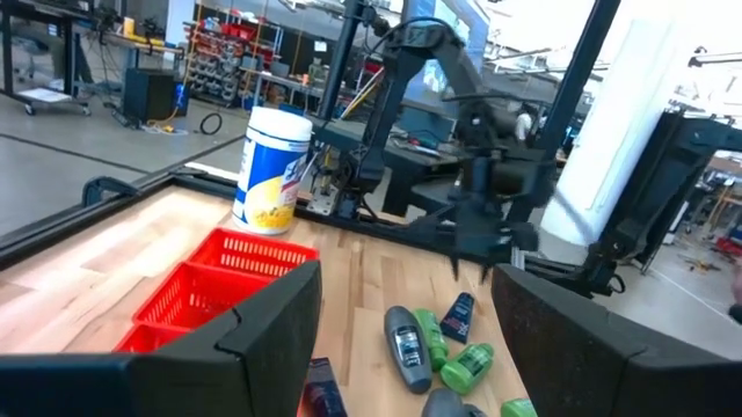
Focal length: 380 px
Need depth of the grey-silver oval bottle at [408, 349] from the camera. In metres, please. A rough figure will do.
Around 0.43 m.
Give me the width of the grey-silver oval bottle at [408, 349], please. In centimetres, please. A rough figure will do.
Probably around 4 cm.
